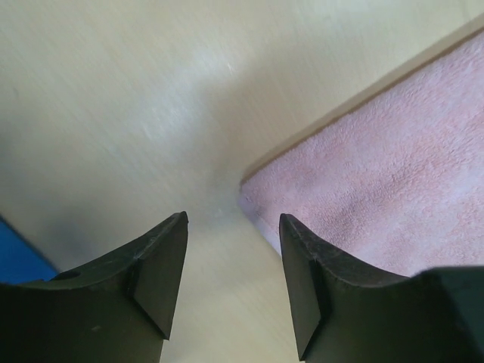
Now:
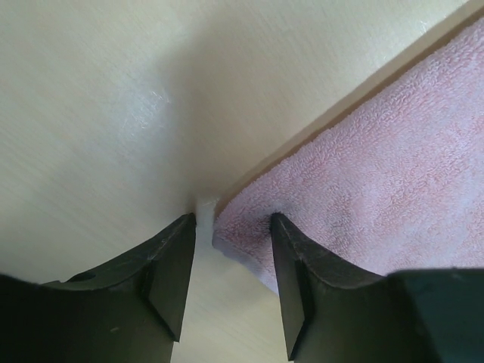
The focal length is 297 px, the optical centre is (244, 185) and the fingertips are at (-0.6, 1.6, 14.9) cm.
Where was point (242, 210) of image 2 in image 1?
[269, 176]
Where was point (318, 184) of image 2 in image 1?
[337, 160]
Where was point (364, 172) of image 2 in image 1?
[373, 151]
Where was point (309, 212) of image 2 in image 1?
[325, 184]
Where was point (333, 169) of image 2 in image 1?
[351, 147]
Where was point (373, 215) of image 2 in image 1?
[373, 187]
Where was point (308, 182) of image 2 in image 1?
[330, 157]
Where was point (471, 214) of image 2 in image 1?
[463, 204]
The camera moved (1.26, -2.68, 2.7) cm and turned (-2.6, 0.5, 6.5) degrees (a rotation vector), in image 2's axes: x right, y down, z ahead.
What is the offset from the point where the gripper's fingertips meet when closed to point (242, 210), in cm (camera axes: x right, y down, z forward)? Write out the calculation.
Same point in image 1: (269, 176)
Lens distortion: small
Corrected for the turn = (269, 176) rotated by (2.6, -0.5, -6.5) degrees = (265, 160)
Disparity in y = 160 − 210 = -50 px
Pixels from centre = 160 − 185 = -25 px
Depth = (focal length × move down − pixels from centre × move ahead) ÷ disparity = (297 × (-2.68) − (-25) × 2.7) ÷ (-50) = (-795.96 − (-67.5)) ÷ (-50) = -728.46 ÷ (-50) = 14.6 cm
Right of the camera = (x − centre x) × depth ÷ focal length = (242 − 244) × 14.6 ÷ 297 = -0.1 cm
Down from the camera = (y − centre y) × depth ÷ focal length = (210 − 185) × 14.6 ÷ 297 = 1.2 cm
Offset = (right, down, depth) − fingertips = (-0.1, 1.2, 14.6) − (-0.6, 1.6, 14.9) = (0.5, -0.4, -0.3) cm
Between the fingers? yes
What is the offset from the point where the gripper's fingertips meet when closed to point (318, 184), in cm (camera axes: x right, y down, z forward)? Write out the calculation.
Same point in image 1: (337, 160)
Lens distortion: small
Corrected for the turn = (337, 160) rotated by (2.6, -0.5, -6.5) degrees = (330, 136)
Disparity in y = 136 − 184 = -48 px
Pixels from centre = 136 − 185 = -49 px
Depth = (focal length × move down − pixels from centre × move ahead) ÷ disparity = (297 × (-2.68) − (-49) × 2.7) ÷ (-48) = (-795.96 − (-132.3)) ÷ (-48) = -663.66 ÷ (-48) = 13.8 cm
Right of the camera = (x − centre x) × depth ÷ focal length = (318 − 244) × 13.8 ÷ 297 = 3.4 cm
Down from the camera = (y − centre y) × depth ÷ focal length = (184 − 185) × 13.8 ÷ 297 = 0.0 cm
Offset = (right, down, depth) − fingertips = (3.4, 0.0, 13.8) − (-0.6, 1.6, 14.9) = (4.0, -1.6, -1.1) cm
Between the fingers? no
